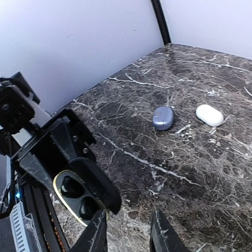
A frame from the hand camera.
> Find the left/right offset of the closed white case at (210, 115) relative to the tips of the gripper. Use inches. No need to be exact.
right: 7
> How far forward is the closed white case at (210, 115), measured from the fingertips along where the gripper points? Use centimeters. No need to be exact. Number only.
26
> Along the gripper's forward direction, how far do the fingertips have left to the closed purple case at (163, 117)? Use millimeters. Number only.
290
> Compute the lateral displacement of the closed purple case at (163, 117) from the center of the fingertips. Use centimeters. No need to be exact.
right: 8
